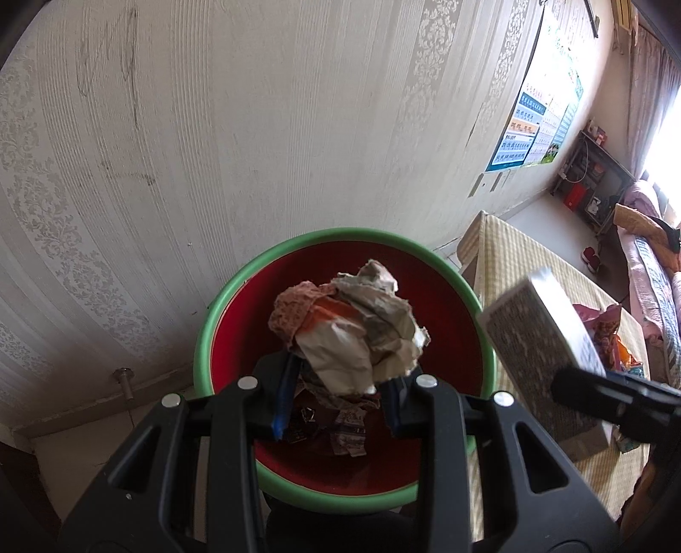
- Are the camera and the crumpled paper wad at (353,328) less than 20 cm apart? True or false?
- True.
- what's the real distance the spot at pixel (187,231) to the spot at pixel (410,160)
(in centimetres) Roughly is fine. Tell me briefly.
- Estimated: 38 cm.
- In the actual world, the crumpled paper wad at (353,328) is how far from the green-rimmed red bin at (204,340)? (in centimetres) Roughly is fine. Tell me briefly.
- Approximately 13 cm.
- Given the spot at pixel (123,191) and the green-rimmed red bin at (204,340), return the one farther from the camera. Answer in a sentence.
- That's the spot at pixel (123,191).
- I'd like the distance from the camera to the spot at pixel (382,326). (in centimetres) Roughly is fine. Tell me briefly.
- Maybe 9 cm.
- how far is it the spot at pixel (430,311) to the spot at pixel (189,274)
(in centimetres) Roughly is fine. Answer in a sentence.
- It comes to 32 cm.
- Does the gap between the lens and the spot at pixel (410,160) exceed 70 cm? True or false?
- False.
